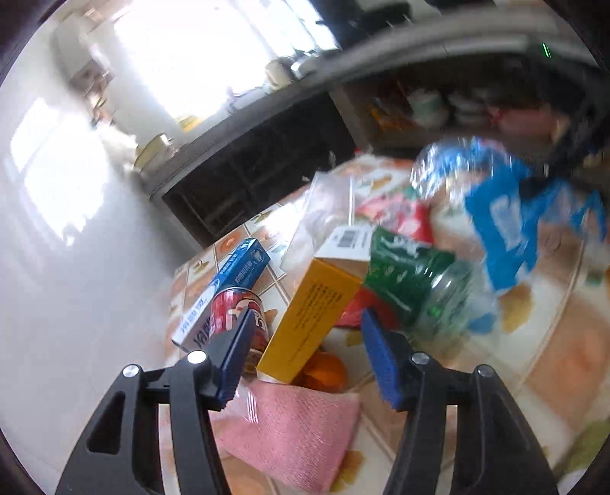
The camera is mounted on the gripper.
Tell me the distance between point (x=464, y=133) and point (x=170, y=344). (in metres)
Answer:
0.995 metres
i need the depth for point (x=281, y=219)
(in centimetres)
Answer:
46.6 centimetres
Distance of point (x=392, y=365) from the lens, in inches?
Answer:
2.9 inches
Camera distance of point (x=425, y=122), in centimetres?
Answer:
72.5 centimetres
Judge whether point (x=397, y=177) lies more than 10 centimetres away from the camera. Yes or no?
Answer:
yes
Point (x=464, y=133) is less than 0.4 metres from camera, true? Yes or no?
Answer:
no
